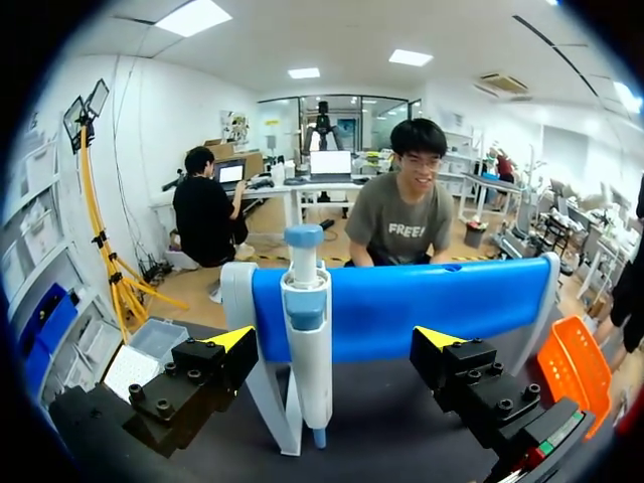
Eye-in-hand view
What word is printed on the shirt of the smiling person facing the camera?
FREE
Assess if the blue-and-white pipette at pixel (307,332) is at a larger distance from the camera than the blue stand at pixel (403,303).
Nope.
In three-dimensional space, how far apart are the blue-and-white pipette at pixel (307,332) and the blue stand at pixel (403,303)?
Just about 0.06 meters.
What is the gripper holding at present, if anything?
Nothing; its jaws are open
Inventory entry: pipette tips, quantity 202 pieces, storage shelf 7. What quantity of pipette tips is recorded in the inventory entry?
The inventory entry records 202 pieces of pipette tips.
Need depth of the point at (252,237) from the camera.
It's about 2.45 meters away.
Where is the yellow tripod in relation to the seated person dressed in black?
The yellow tripod is to the left of the seated person dressed in black.
